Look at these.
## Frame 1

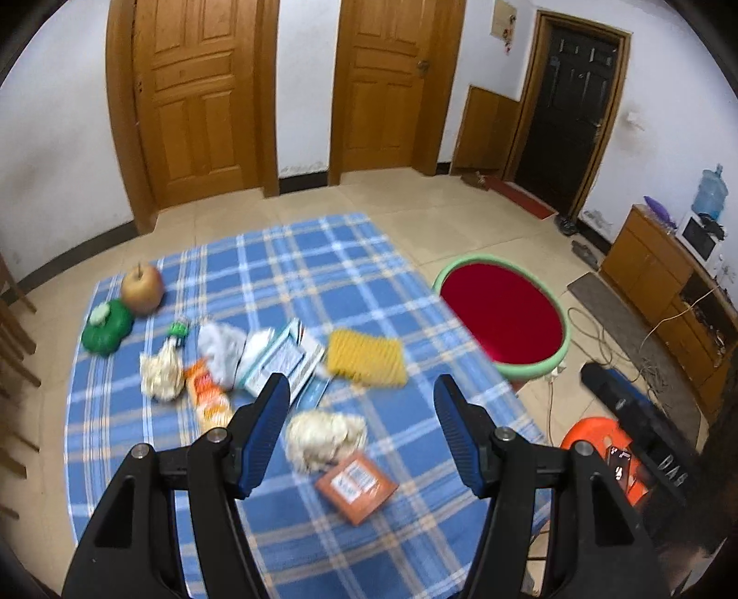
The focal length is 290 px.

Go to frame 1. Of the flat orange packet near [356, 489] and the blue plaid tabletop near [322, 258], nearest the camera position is the flat orange packet.
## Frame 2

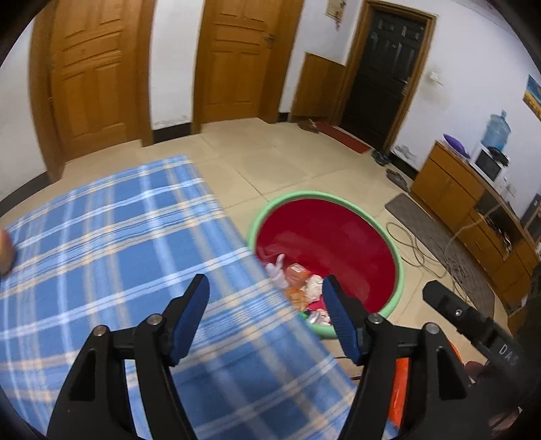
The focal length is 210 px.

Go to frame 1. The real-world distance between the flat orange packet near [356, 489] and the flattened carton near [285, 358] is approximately 5.5 inches.
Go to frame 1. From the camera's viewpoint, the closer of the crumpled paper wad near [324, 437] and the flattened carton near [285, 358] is the crumpled paper wad.
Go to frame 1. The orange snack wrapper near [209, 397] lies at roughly 9.1 inches from the camera.
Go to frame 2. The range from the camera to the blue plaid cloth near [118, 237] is 8.5 inches.
